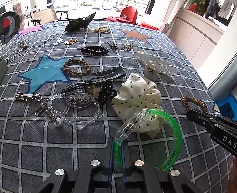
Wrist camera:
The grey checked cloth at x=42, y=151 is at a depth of 11.1 centimeters.
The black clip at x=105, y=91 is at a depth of 16.5 centimeters.
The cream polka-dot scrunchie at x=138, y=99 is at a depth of 14.8 centimeters.
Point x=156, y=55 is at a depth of 31.4 centimeters.
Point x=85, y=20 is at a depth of 32.3 centimeters.
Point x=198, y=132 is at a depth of 17.5 centimeters.
